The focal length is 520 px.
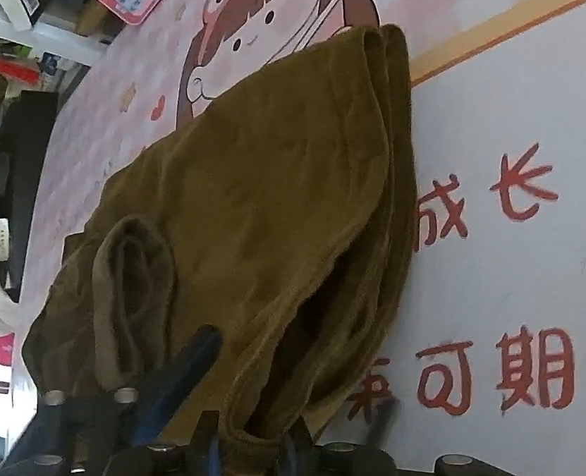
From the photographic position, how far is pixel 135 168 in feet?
1.20

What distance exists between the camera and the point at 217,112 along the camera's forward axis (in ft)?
0.96

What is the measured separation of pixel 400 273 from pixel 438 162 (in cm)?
4.8

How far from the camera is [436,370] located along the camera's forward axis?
0.18 m

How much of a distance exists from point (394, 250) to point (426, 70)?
8.6 centimetres

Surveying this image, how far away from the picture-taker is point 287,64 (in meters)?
0.25

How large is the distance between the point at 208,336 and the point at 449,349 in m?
0.09

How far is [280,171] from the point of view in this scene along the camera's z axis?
0.835 ft

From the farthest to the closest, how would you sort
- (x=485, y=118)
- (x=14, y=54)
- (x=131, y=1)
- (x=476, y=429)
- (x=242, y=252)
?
(x=14, y=54)
(x=131, y=1)
(x=242, y=252)
(x=485, y=118)
(x=476, y=429)

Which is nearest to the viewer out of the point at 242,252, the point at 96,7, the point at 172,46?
the point at 242,252

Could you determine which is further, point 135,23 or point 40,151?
point 40,151

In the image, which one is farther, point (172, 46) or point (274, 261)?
point (172, 46)

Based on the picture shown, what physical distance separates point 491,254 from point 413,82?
91 mm

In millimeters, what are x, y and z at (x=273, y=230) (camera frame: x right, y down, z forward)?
(-9, -4, 251)

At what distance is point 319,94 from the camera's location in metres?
0.23

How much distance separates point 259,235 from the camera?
0.847ft

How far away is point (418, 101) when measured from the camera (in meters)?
0.22

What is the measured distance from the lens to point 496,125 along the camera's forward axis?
19.0 centimetres

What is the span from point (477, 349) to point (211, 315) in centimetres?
14.7

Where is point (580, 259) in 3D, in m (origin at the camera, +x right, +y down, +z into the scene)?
(0.093, 0.004, 0.153)

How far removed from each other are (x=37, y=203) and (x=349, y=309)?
0.73 meters

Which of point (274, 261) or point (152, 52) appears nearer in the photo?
point (274, 261)

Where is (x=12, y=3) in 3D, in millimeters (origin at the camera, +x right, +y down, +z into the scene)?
(-348, -314, 560)
